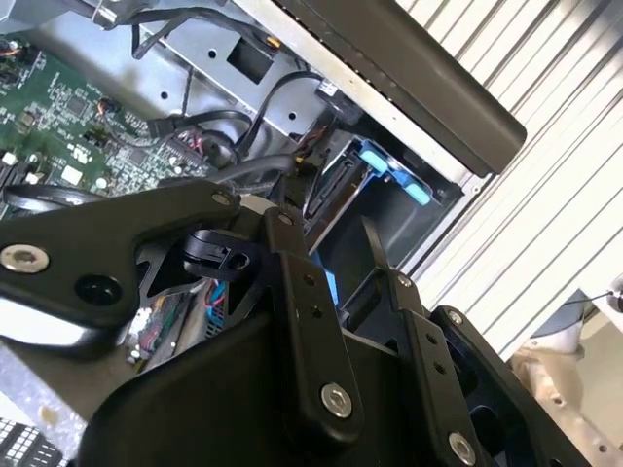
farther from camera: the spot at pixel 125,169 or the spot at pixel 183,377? The spot at pixel 125,169.
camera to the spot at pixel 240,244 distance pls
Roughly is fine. About 10 centimetres.
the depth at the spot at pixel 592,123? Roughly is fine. About 38 centimetres.
